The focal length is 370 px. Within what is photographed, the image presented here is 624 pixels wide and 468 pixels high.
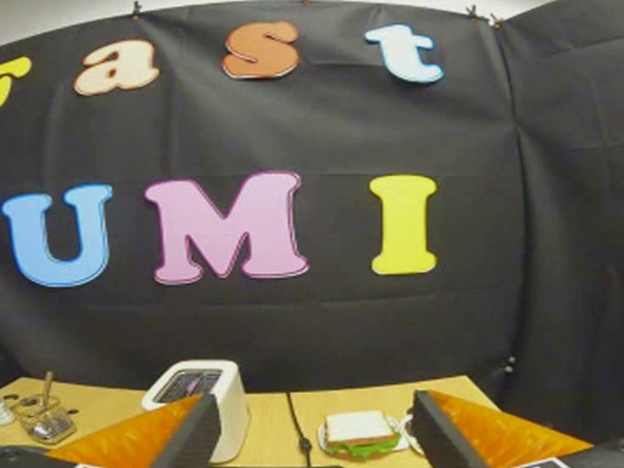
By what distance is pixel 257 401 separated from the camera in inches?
28.32

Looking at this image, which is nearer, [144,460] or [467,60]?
[144,460]

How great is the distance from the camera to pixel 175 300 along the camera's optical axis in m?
0.863

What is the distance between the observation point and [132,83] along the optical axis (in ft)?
2.832

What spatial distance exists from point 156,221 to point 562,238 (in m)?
1.063

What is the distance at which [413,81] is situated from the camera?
918 mm

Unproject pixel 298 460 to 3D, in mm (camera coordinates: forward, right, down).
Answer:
(474, -21, 401)

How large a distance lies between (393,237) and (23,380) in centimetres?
123.6

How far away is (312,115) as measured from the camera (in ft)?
2.930

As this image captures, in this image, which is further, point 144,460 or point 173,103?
point 173,103

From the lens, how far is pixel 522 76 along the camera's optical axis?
87.7cm

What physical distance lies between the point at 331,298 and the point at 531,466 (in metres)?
0.837

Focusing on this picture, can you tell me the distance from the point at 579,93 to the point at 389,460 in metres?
1.068

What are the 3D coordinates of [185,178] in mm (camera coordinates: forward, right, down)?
(870, -312, -162)

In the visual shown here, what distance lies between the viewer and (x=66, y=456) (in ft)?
0.220

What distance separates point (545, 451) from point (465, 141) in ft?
3.293

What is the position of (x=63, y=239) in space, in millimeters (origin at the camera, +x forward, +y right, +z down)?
(844, -692, -6)

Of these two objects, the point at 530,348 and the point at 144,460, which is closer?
the point at 144,460

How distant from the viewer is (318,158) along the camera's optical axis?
0.890 meters

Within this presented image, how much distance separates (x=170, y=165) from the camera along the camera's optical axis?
0.869m

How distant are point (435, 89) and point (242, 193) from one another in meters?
0.630
